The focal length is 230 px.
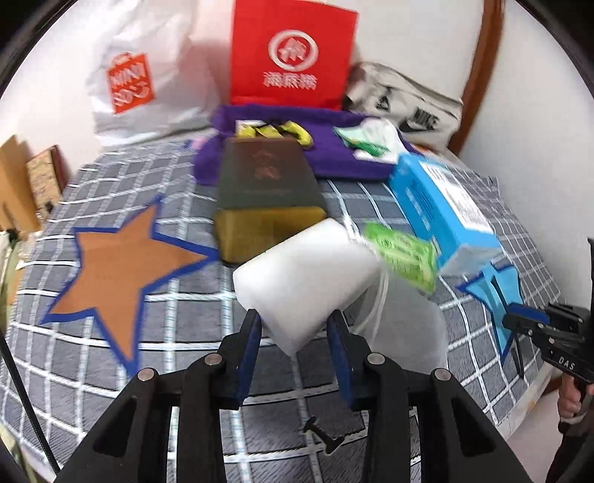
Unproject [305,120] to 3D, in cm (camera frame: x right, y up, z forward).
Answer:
(2.3, 26.4, 37.9)

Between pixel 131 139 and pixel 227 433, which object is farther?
pixel 131 139

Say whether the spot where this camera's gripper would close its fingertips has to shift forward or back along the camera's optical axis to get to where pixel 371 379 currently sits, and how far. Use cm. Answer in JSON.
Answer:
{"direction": "back", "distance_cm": 6.0}

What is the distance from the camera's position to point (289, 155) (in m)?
0.188

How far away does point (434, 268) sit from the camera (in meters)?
0.179

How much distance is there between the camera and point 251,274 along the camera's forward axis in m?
0.114

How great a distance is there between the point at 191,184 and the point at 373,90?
0.426 meters

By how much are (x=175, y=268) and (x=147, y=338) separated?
0.063 metres

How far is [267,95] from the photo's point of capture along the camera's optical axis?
353mm

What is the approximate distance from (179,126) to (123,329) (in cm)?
33.9

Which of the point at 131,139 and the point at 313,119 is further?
the point at 313,119

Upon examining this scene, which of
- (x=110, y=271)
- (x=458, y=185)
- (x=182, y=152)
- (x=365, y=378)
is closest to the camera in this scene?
(x=365, y=378)

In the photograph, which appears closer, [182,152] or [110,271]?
[110,271]

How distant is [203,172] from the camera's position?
22.7 centimetres

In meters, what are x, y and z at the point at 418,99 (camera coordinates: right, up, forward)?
(0.284, 0.362, 0.365)

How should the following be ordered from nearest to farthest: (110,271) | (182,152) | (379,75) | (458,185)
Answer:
(110,271) → (458,185) → (182,152) → (379,75)

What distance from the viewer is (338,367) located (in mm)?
89

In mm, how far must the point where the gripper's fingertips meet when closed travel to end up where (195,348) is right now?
72

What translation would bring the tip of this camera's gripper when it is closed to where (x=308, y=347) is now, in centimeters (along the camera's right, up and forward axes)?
(1.1, -2.7, 1.9)

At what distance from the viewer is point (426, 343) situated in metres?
0.147

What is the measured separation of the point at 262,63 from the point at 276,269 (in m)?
0.403

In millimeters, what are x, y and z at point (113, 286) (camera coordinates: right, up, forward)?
(-156, -24, 151)

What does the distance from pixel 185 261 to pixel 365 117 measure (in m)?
0.437

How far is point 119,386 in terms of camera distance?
0.107m

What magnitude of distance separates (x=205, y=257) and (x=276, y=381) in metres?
0.112

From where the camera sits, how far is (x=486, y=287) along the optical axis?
0.670 ft

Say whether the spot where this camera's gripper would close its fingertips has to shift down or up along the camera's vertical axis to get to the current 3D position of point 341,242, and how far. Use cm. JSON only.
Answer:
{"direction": "up", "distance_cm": 4.5}
